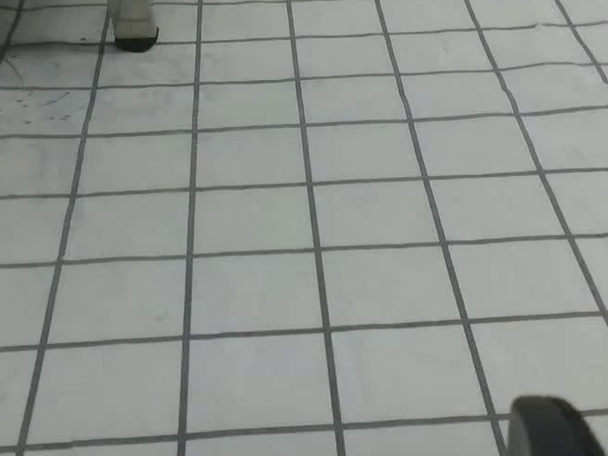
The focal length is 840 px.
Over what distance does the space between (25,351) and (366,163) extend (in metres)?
0.158

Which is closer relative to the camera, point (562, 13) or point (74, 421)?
point (74, 421)

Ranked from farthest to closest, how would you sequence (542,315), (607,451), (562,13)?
(562,13) > (542,315) > (607,451)

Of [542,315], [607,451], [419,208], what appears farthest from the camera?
[419,208]

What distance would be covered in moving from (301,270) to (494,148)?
0.111 metres

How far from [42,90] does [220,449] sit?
0.723 ft

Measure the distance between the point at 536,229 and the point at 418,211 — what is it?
0.046 meters

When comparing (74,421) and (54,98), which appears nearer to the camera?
(74,421)

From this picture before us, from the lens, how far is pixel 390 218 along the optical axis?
0.334 meters

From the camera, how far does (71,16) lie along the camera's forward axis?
45.5 cm

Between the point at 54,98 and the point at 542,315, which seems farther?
the point at 54,98

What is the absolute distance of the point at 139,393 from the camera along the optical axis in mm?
271

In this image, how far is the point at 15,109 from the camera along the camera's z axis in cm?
39.1

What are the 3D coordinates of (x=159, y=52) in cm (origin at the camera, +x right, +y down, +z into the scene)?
(-7.2, -8.8, 42.7)

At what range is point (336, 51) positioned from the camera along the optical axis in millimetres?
428

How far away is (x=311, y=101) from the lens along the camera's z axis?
395mm

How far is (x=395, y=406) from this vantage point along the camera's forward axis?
0.268 meters

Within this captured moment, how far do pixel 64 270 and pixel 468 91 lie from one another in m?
0.203

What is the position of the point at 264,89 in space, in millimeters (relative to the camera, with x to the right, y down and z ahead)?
(-19, -66, 403)

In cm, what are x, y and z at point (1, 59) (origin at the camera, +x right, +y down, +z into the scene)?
(-15.0, -8.3, 42.3)

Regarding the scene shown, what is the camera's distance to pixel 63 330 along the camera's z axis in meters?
0.292

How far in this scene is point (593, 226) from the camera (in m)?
0.330

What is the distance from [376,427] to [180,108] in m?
0.192
